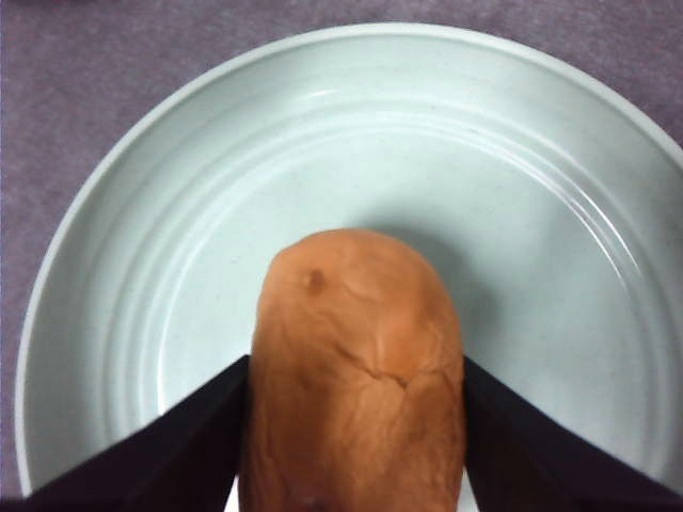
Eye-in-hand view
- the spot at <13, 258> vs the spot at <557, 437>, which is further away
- The spot at <13, 258>
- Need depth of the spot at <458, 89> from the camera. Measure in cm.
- Approximately 13.7 centimetres
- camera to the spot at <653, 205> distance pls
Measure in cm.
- Approximately 12.5 centimetres
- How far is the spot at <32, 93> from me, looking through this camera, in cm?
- Approximately 17.8 centimetres
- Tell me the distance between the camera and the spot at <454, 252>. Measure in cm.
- Approximately 14.1 centimetres
